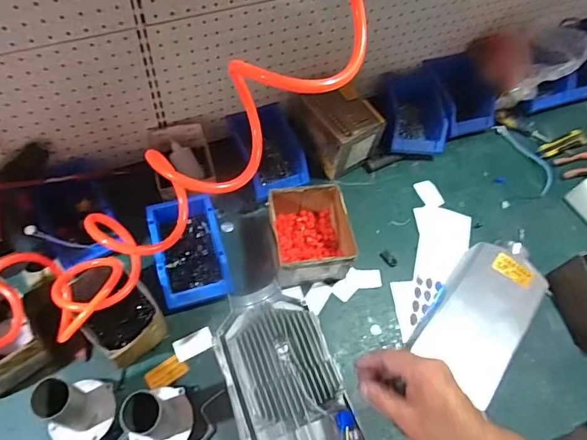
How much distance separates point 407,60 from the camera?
0.974m

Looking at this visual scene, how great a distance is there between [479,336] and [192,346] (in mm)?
479

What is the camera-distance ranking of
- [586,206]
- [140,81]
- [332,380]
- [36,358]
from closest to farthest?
[332,380], [36,358], [140,81], [586,206]

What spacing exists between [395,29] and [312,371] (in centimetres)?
68.3

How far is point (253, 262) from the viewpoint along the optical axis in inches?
32.81

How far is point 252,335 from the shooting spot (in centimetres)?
56.8

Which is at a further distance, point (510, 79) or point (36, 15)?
point (510, 79)

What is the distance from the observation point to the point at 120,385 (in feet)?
2.243

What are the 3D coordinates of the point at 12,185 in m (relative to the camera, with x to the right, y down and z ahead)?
(-0.457, -0.056, 0.687)

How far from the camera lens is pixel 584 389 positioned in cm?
77.6

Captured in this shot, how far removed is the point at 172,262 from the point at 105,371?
20.8 cm

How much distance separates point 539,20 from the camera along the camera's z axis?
1036mm

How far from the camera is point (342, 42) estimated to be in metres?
0.856

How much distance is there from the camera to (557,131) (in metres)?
1.036

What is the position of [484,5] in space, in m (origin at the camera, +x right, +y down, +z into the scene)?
(0.394, -0.444, 0.929)

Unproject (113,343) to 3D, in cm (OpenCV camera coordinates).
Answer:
(-30.4, 20.8, 72.3)

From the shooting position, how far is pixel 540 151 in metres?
1.012

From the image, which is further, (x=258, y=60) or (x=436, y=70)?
(x=436, y=70)

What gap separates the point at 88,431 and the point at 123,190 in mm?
417

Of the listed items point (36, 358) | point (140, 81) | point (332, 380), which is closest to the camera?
point (332, 380)

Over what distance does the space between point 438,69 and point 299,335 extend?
2.324 ft

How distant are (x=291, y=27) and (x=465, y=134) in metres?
0.478

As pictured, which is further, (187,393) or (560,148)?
(560,148)
